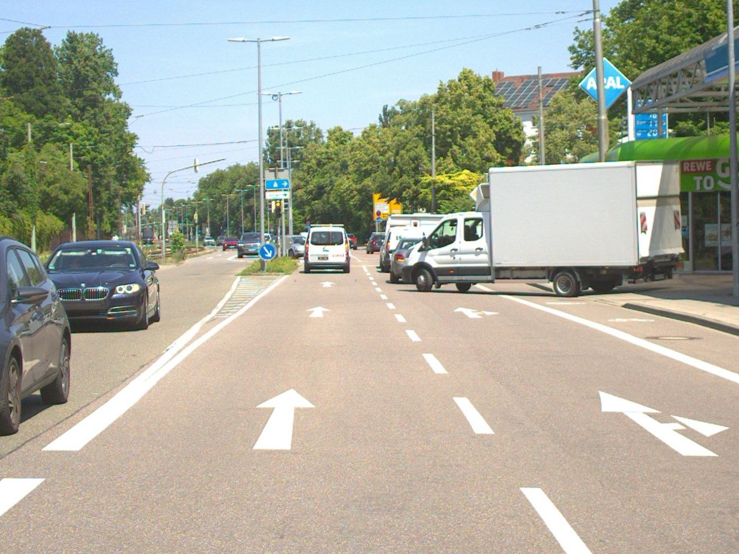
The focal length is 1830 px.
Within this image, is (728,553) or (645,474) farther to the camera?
(645,474)

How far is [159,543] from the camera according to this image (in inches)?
351

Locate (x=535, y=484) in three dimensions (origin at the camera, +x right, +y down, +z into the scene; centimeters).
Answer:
(101, 125, 1112)

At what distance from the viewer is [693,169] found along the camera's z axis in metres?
46.3

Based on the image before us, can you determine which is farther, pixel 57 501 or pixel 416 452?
pixel 416 452

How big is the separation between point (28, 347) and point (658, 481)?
4.86 metres

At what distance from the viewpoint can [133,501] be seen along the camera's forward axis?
33.7 feet

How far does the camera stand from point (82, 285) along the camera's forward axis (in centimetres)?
2823

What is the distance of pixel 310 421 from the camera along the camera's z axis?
1468cm

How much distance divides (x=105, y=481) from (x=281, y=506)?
1511mm

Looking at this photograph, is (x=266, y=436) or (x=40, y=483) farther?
(x=266, y=436)

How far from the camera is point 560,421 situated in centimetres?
1491

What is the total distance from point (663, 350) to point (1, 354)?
1261 cm

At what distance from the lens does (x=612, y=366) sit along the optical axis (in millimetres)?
20920

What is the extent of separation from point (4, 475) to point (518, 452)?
3.54m

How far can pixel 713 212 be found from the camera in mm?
53463

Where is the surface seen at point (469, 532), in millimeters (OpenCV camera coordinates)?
(508, 1289, 9293)

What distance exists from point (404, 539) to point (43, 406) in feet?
24.6

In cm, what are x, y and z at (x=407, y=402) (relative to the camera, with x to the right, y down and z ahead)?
(34, 111, 1628)

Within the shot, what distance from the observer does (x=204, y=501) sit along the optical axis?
407 inches

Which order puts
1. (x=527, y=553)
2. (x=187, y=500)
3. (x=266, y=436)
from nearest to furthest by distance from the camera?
(x=527, y=553), (x=187, y=500), (x=266, y=436)

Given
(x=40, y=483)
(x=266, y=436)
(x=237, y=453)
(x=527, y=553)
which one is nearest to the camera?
(x=527, y=553)

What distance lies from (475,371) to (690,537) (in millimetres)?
10520
